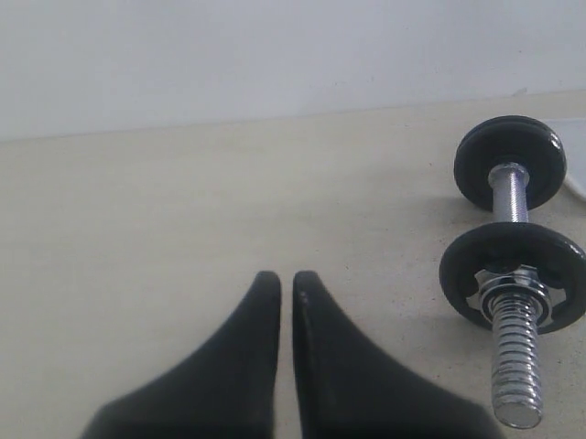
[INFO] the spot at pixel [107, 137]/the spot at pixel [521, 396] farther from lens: The spot at pixel [107, 137].
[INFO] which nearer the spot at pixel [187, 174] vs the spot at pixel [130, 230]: The spot at pixel [130, 230].
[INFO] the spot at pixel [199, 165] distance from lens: 57.4 centimeters.
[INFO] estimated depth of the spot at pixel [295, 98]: 67.3 centimeters.
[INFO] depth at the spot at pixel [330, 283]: 37.6 centimeters.
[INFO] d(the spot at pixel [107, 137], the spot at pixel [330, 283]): 45.3 centimeters.
